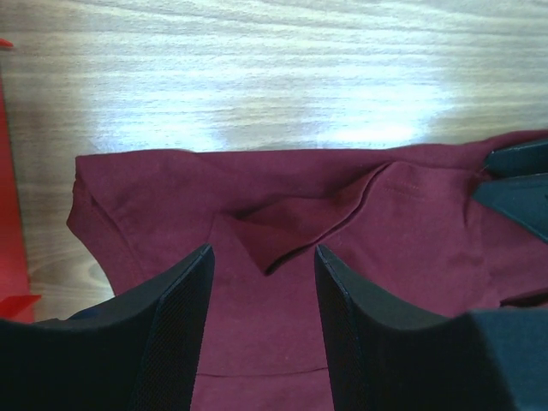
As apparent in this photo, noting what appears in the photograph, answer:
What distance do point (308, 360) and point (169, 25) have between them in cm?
23.3

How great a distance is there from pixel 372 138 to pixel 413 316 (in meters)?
0.164

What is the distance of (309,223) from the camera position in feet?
0.574

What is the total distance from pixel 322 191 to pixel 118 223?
12.6 cm

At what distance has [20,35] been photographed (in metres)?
0.185

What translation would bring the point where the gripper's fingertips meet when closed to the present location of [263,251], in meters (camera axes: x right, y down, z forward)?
(0.000, 0.001, 0.012)

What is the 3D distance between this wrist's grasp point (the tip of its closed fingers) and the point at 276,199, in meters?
0.066

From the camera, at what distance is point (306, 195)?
213 millimetres

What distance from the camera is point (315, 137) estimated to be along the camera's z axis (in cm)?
21.3

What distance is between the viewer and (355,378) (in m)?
0.070

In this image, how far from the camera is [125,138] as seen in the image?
0.662ft

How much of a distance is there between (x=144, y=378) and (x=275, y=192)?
0.490 ft

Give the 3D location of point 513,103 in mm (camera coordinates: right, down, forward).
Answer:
(158, -71, 221)

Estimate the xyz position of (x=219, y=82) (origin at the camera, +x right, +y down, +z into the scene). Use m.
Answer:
(-0.034, -0.076, 0.201)

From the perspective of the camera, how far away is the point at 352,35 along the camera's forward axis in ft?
0.666

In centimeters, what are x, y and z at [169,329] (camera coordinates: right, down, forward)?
(-2.8, 3.1, 8.7)

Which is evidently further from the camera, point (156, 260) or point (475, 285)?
point (475, 285)

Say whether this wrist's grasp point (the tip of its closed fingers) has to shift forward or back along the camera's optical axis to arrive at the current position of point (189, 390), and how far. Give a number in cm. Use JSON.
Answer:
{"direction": "back", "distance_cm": 4.2}

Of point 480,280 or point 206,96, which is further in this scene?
point 480,280

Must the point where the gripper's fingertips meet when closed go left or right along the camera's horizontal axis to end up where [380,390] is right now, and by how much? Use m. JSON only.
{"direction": "right", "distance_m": 0.025}

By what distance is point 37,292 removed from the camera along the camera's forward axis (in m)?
0.216

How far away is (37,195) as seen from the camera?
0.667 feet

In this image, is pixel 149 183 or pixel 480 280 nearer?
pixel 149 183

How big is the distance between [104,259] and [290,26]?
0.184 metres
